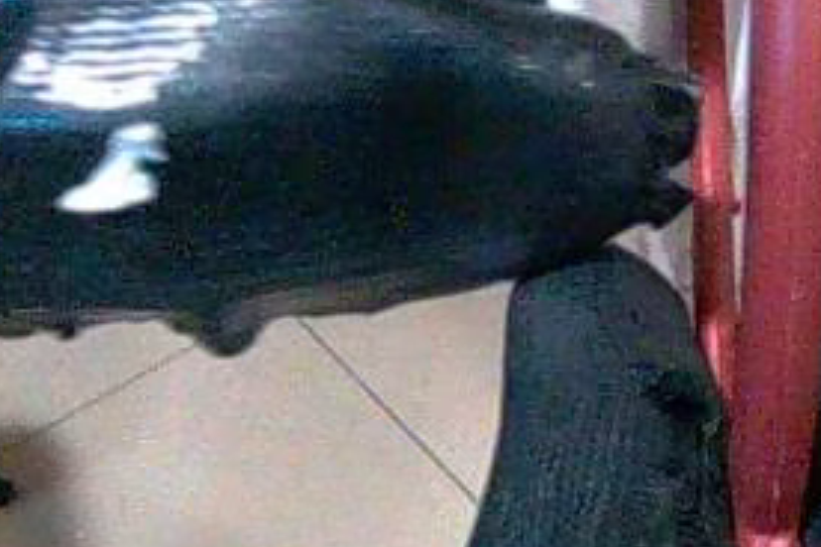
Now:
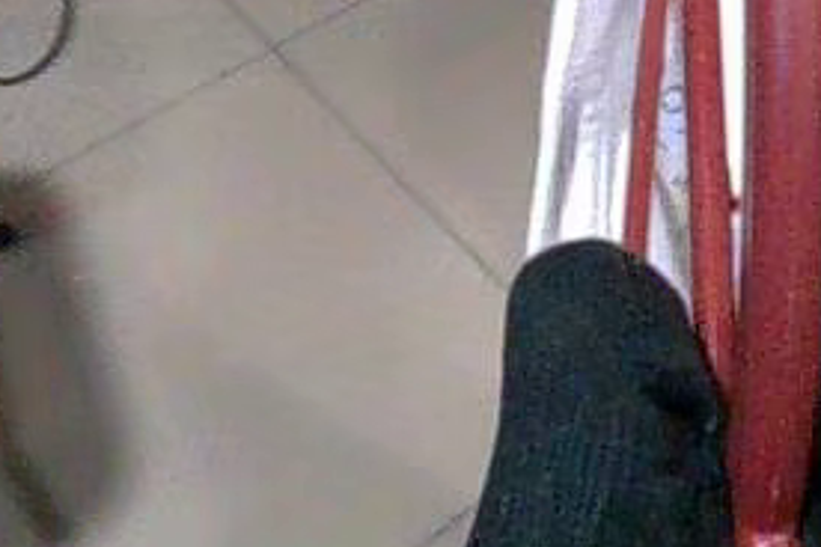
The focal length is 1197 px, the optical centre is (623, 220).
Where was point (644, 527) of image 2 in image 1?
on the gripper
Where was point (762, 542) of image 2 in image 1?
on the gripper
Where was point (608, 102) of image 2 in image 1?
moved
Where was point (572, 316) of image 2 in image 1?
on the gripper
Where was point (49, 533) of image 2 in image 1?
out of view
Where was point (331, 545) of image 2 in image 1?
out of view
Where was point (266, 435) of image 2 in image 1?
out of view
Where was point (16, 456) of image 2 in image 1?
out of view
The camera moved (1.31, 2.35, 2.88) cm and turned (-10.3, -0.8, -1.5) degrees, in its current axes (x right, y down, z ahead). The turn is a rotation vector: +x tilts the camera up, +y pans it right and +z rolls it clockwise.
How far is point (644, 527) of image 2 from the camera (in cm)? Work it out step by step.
Match in image 1: it moves with the camera, so can't triangulate
Estimated depth ≈ 6.3 cm
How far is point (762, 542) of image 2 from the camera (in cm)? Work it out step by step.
Match in image 1: it moves with the camera, so can't triangulate
Estimated depth ≈ 6.7 cm
